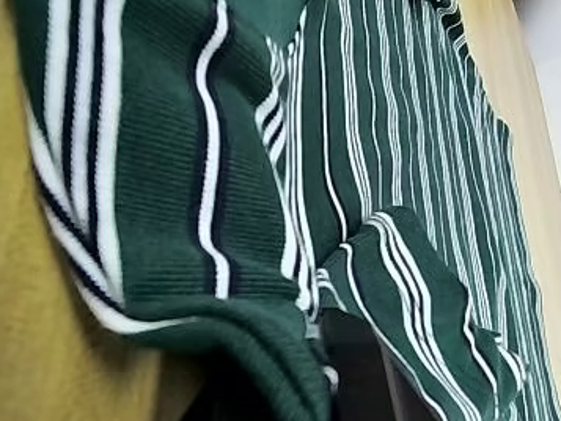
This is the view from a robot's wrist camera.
Given the spot at pixel (410, 412) and the spot at pixel (324, 38), the farther one from the lens is the spot at pixel (324, 38).
The spot at pixel (69, 289) lies at roughly 78 mm from the camera.
Measured in 3D, the distance from the spot at pixel (156, 40) to the spot at pixel (324, 38) is 110 mm.
The distance separating the spot at pixel (341, 390) and the spot at pixel (118, 376) is roughly 39 mm.
